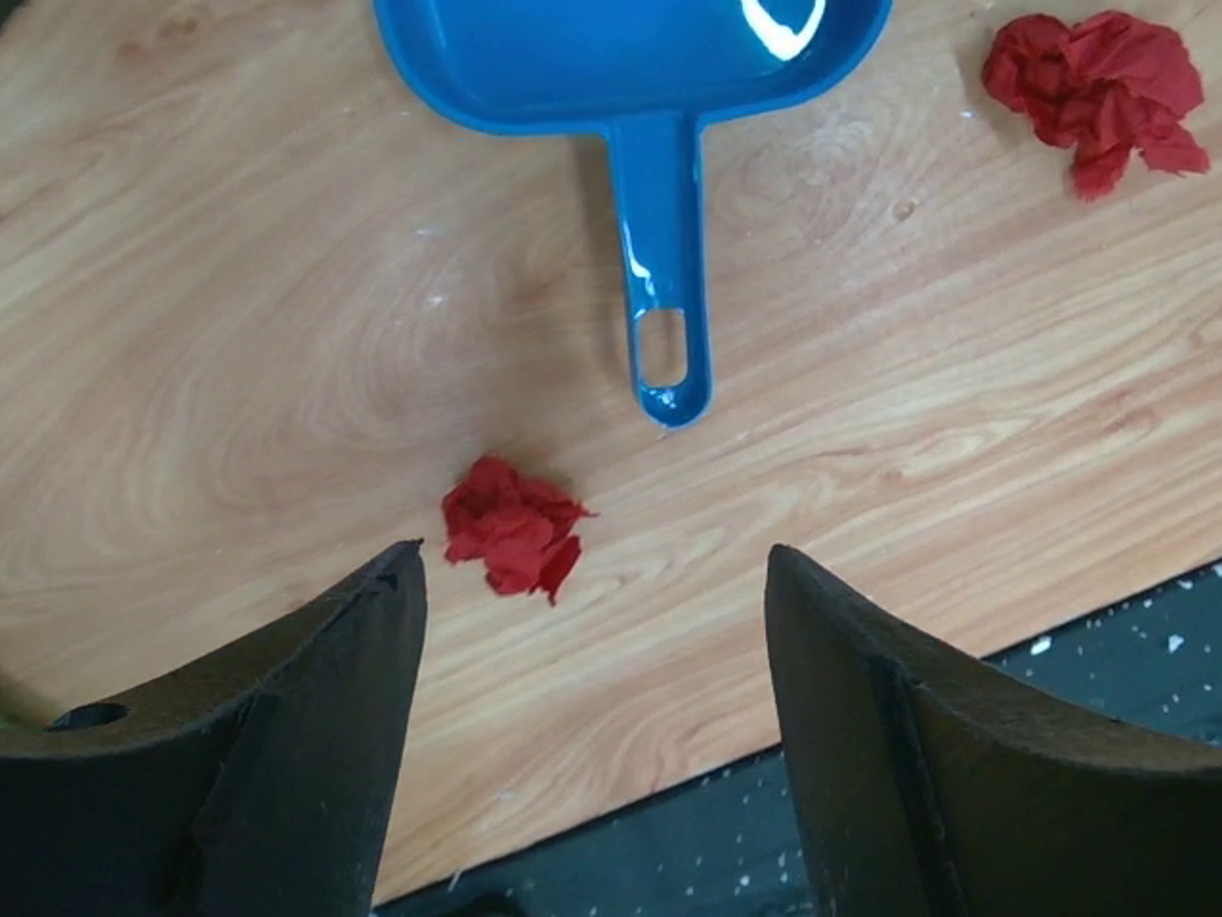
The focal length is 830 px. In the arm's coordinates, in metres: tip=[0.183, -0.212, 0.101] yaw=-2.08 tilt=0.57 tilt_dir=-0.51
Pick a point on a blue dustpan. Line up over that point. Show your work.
Blue dustpan: at (629, 71)
Spot straight below the gripper: (594, 423)
Offset right in the picture ≈ 0.008 m
Offset up in the picture ≈ 0.093 m
Picture right, in the arm's axes = (cos(yaw), sin(yaw)) = (cos(-2.08), sin(-2.08)) = (-0.487, -0.873)
Picture up, in the arm's axes = (-sin(yaw), cos(yaw)) = (0.873, -0.487)
Move = offset right · picture right + offset up · picture up = 0.008 · (-0.487, -0.873) + 0.093 · (0.873, -0.487) = (0.077, -0.052) m
New position = tip + move = (0.183, -0.212) + (0.077, -0.052) = (0.260, -0.264) m
Length of the move = √(0.077² + (-0.052)²) = 0.093 m
Lined up before moving (within 0.02 m)? 0.093 ≥ 0.02, so no
